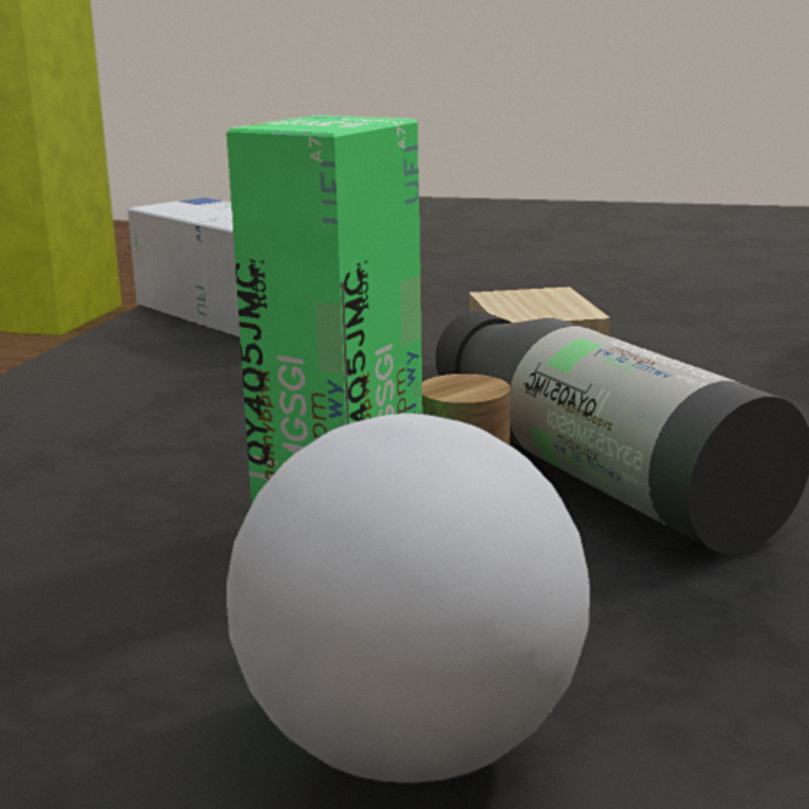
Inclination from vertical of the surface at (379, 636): 13°
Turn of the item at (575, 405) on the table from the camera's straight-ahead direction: 29°
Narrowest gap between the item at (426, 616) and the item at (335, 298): 3.8 cm
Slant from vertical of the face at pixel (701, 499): 0°
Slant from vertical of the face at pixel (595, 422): 19°
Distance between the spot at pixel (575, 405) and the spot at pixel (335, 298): 8.8 cm
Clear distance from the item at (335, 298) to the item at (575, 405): 4.3 cm
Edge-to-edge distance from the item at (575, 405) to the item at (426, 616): 6.7 cm
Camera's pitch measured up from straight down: 71°
